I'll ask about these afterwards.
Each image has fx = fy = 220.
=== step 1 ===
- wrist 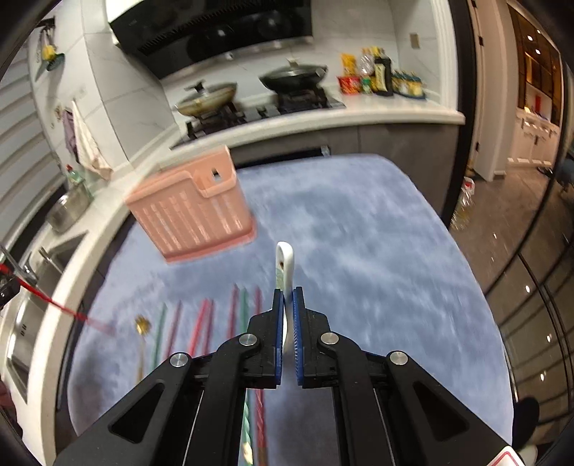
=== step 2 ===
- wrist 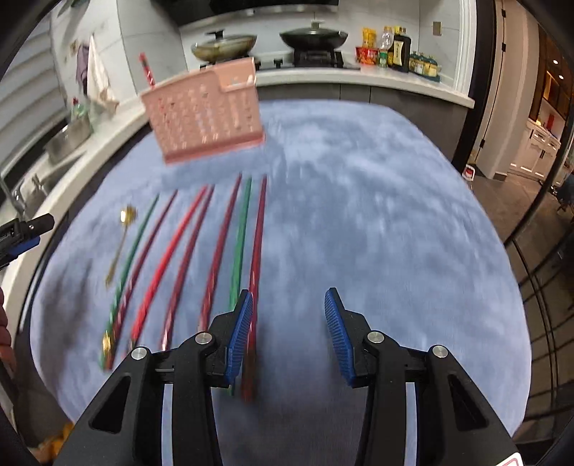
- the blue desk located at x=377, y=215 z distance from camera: 21 cm
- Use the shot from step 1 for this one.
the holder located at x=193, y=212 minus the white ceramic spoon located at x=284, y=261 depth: 19 cm
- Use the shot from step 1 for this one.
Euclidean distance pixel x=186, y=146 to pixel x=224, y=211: 65 cm
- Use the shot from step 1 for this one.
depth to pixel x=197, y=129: 90 cm
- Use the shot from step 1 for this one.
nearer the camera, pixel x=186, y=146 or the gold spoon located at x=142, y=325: the gold spoon located at x=142, y=325
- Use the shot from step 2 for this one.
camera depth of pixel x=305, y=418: 11 cm
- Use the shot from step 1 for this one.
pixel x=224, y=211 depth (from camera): 32 cm
